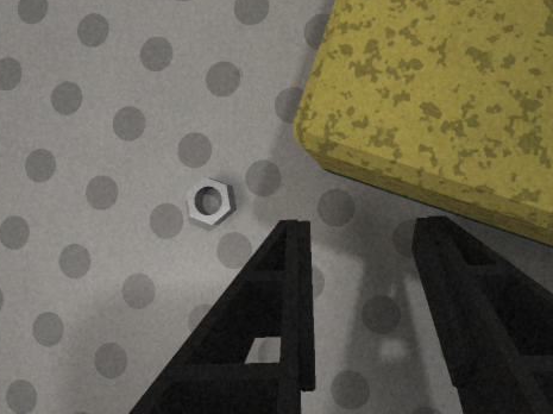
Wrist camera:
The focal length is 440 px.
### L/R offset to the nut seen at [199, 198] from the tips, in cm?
Around 3.5 centimeters to the left.

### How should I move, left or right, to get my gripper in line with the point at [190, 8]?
Confirmed: left.

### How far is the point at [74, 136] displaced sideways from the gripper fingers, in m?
From here, 0.068 meters to the left.

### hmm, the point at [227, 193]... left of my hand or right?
I'd say left.

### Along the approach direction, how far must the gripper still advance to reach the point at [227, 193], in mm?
20 millimeters ahead.

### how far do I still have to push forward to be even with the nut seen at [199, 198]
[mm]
22 millimeters more.

